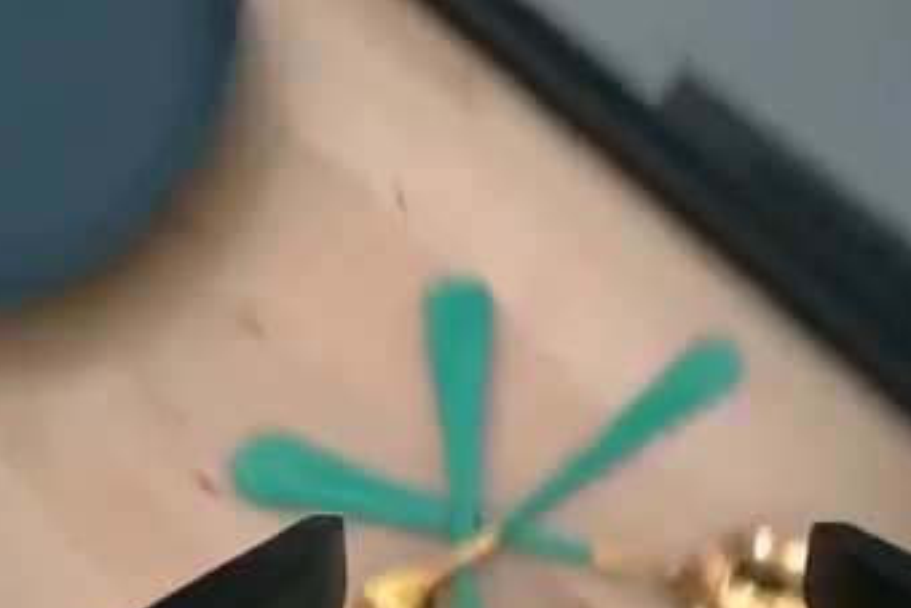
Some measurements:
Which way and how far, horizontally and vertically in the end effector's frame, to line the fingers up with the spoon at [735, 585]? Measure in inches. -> 2.2 inches to the right; 3.1 inches down.
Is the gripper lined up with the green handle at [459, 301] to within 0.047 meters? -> Yes.
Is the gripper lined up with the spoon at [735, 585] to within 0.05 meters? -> No.
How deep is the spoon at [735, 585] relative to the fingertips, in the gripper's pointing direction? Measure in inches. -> Approx. 4.4 inches.
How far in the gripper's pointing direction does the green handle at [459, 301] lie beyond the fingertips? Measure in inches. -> Approx. 6.5 inches.
